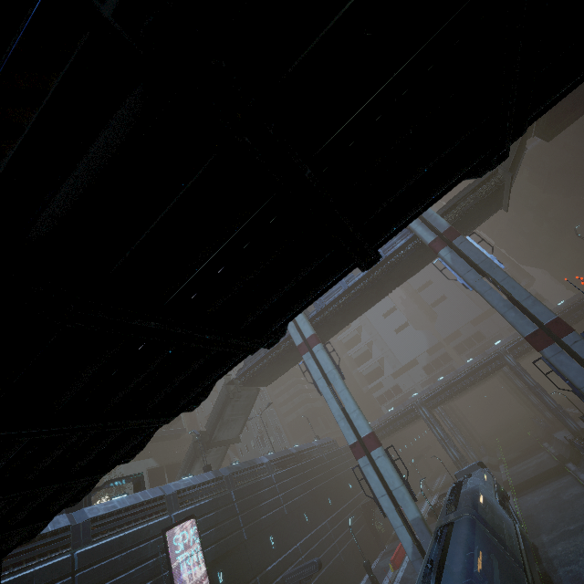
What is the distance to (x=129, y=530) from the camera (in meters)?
18.2

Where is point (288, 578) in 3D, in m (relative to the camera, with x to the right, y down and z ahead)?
(-0.25, 22.80, 23.20)

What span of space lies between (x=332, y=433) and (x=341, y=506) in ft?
131

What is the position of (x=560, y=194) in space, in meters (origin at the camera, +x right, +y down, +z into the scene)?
(45.93, -16.61, 49.91)

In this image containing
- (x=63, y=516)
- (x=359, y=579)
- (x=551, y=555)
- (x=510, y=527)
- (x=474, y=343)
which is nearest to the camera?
(x=63, y=516)

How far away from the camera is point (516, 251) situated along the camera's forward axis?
78.2 meters

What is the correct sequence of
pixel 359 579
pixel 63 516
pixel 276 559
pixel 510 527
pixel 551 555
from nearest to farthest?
pixel 63 516, pixel 510 527, pixel 551 555, pixel 276 559, pixel 359 579

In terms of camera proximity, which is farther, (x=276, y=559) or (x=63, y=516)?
(x=276, y=559)

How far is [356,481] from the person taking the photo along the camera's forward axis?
41938 mm

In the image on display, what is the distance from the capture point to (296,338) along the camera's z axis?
88.7 ft

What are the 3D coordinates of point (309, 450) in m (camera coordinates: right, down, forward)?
(2.36, 20.98, 38.69)

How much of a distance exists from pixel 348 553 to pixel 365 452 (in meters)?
18.8

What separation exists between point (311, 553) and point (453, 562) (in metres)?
19.6

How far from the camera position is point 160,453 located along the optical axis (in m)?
43.2

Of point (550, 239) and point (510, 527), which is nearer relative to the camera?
point (510, 527)

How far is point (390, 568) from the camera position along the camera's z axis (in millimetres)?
29078

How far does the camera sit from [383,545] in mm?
35500

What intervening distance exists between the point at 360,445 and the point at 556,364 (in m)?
13.4

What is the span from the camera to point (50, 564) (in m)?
14.6

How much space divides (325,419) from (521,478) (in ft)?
158

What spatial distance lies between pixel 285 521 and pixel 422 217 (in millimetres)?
30189

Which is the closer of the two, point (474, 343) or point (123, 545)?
point (123, 545)

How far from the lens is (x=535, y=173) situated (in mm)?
49188
